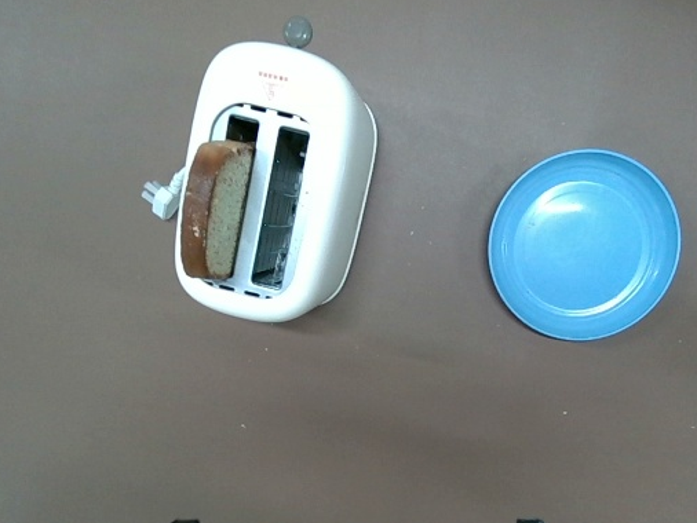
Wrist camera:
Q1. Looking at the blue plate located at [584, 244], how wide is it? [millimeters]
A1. 197 mm

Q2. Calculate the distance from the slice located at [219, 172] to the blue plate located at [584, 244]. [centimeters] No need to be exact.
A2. 38 cm

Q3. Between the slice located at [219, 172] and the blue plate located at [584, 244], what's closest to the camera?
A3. The slice

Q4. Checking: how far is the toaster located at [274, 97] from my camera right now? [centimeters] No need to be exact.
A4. 41 cm

